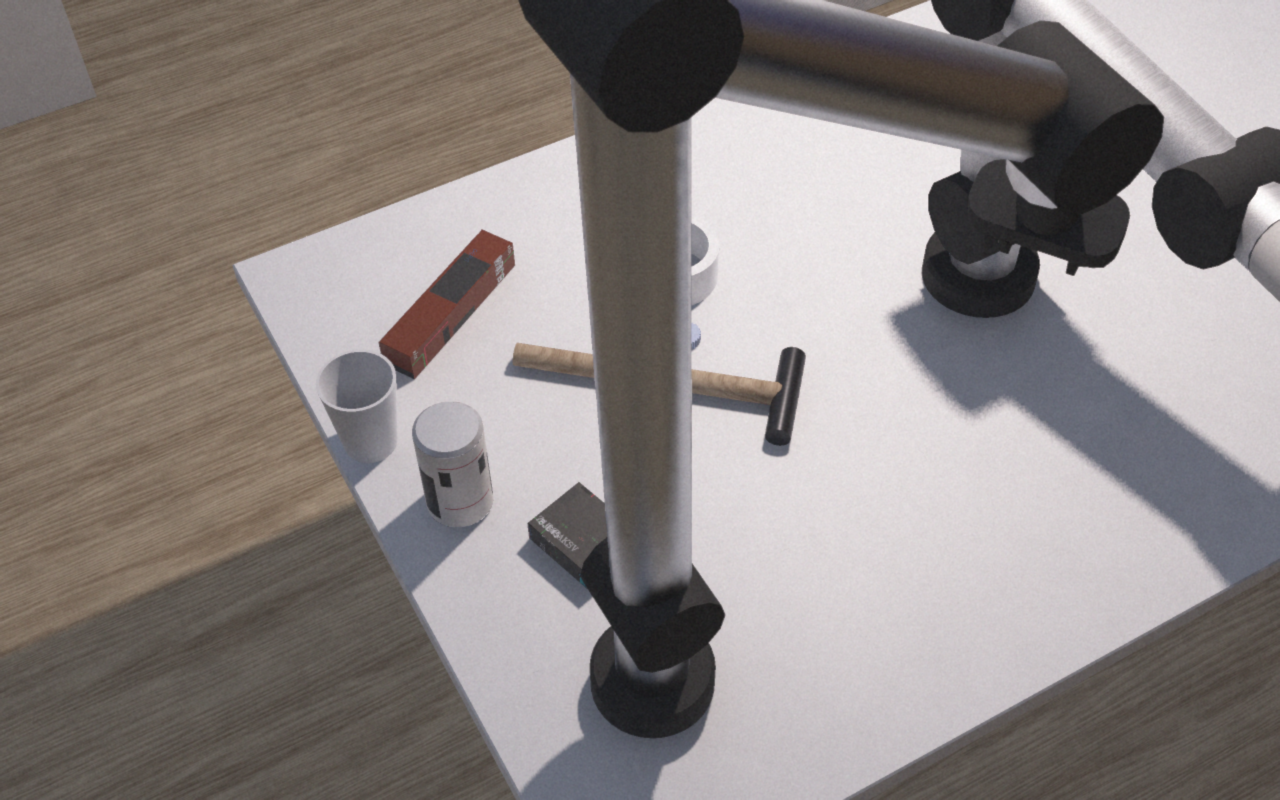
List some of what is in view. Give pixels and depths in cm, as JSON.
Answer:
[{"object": "can", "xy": [453, 463], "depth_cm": 143.0}]

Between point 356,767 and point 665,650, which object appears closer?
point 665,650

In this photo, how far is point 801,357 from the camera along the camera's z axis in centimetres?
161.6

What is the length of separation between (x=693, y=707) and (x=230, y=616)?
3.519 feet

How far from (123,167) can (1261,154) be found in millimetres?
2080

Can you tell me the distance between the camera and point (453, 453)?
142.2cm

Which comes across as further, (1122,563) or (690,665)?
(1122,563)

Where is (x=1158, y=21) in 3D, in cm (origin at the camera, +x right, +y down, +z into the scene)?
(66.0, -48.2, 198.5)

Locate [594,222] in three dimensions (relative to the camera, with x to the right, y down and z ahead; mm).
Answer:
(-27, -104, 912)

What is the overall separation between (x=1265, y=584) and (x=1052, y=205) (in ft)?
4.588

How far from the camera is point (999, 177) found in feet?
3.770

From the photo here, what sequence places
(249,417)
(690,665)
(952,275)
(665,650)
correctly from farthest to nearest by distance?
(249,417), (952,275), (690,665), (665,650)

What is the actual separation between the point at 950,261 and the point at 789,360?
22.3 cm

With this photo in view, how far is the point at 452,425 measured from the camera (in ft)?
4.725

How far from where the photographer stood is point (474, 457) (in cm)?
144.1

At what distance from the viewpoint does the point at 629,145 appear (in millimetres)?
850

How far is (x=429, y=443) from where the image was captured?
1.427 meters

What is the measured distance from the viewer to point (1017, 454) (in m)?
1.564
